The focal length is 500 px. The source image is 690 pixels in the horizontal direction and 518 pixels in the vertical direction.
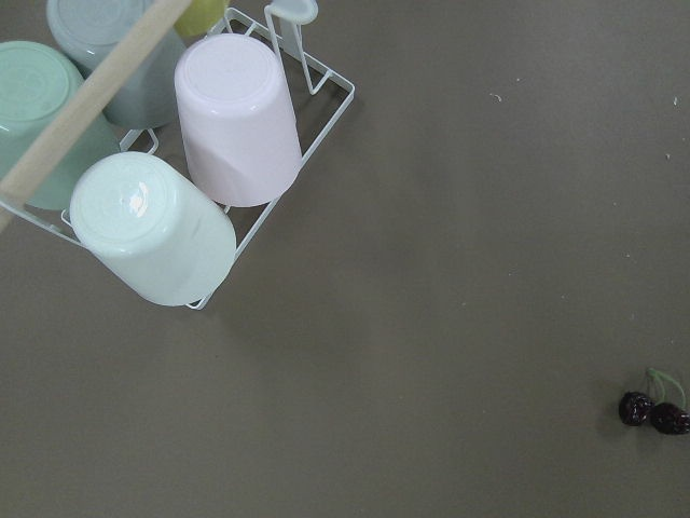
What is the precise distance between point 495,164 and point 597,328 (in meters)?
0.161

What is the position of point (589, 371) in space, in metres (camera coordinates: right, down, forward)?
(0.198, 0.089, 0.407)

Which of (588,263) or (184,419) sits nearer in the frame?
(184,419)

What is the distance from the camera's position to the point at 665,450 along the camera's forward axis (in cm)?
40.0

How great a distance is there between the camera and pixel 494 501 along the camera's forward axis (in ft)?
1.263

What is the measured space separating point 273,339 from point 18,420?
19.7 centimetres

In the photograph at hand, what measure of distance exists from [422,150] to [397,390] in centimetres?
20.1

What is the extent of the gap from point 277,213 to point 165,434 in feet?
0.626

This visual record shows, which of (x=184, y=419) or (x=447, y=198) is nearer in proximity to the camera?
(x=184, y=419)

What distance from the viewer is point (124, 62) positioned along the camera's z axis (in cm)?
25.2

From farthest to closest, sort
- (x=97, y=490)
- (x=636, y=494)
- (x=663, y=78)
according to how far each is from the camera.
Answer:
(x=663, y=78) → (x=636, y=494) → (x=97, y=490)

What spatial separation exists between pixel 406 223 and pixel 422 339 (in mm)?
95

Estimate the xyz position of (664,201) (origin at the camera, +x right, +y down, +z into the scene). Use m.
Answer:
(0.278, -0.053, 0.436)

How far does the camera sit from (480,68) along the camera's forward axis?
0.446 metres

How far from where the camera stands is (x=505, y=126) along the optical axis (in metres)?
0.438

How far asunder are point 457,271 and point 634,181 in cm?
17.9

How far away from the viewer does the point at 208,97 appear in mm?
256

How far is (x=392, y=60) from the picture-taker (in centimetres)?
44.1

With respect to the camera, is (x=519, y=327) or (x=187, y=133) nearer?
(x=187, y=133)

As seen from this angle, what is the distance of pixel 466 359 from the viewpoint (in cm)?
40.2

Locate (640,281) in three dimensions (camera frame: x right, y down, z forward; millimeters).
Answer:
(249, 16, 422)

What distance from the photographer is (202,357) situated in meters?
0.389

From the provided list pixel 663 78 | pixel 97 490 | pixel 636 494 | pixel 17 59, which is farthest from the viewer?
pixel 663 78
